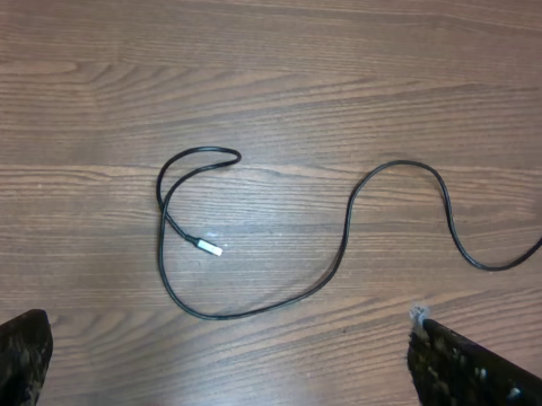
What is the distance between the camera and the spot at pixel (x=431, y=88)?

52.4 cm.

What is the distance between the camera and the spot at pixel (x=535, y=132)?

55.7 cm.

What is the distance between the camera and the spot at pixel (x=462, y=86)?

53.8 cm.

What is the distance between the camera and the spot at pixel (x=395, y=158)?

49.4 cm.

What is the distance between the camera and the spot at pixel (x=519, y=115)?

55.5 cm.

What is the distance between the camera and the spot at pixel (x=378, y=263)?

46.6 cm.

